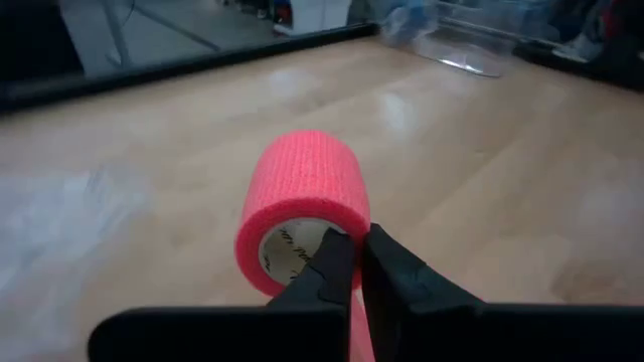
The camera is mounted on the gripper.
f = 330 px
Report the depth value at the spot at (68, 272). ~18.3 cm
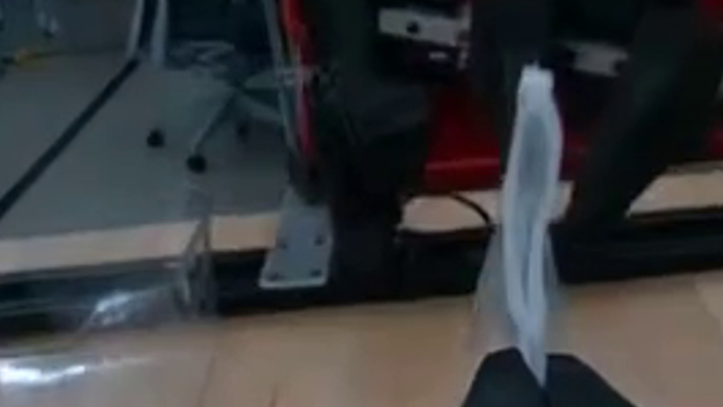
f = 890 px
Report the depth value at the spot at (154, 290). ~68.6 cm
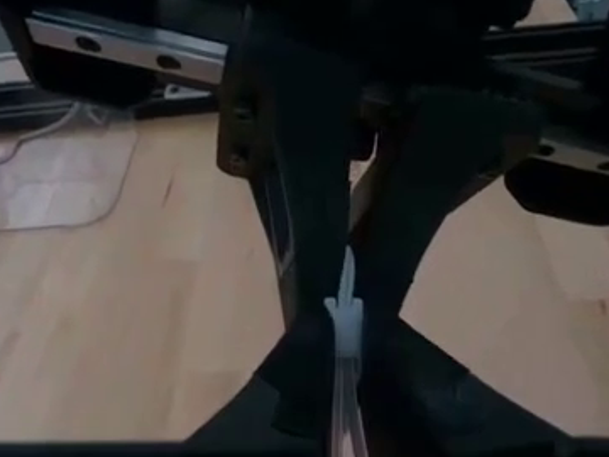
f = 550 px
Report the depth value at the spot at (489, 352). ~34.7 cm
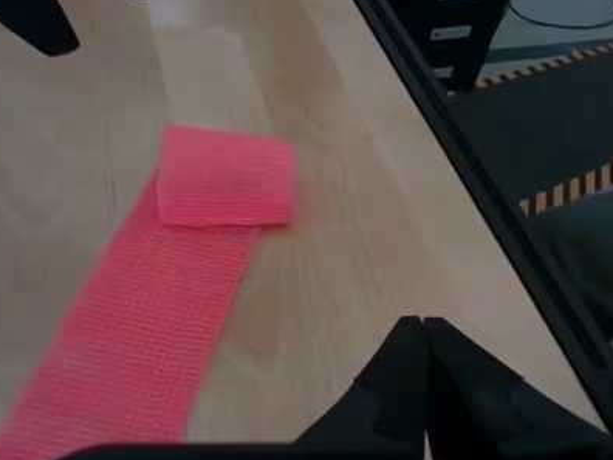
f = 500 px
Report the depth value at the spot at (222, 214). ~20.1 cm
